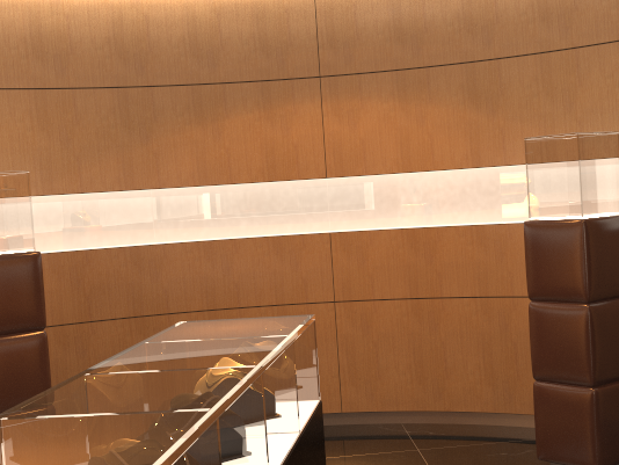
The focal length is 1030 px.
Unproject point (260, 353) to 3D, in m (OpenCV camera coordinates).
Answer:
(-0.17, 0.41, 3.48)

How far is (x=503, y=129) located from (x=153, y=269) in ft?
8.91

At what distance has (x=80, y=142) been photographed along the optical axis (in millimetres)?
7390

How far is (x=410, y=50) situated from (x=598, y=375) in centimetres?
277

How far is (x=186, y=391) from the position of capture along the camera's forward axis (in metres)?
2.88

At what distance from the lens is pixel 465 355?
24.1 feet

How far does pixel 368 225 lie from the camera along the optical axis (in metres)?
7.55

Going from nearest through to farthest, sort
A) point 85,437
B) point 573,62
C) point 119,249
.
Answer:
point 85,437 → point 573,62 → point 119,249

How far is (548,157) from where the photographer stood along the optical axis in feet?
19.8

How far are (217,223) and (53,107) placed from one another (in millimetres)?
1416

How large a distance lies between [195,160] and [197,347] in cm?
401

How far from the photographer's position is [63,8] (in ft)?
24.1

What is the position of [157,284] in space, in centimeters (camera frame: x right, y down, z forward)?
(-111, 38, 757)

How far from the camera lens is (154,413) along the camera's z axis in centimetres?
261

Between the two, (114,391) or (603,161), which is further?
(603,161)

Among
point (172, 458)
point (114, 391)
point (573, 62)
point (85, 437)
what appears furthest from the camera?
point (573, 62)

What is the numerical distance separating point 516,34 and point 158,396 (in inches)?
193

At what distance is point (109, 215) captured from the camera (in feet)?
24.5

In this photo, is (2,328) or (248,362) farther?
(2,328)

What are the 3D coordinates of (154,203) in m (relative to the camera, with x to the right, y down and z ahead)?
(-1.13, -0.21, 7.56)

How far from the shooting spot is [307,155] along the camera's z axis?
7.60 meters

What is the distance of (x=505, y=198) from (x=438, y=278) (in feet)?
2.52

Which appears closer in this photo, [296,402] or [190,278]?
[296,402]
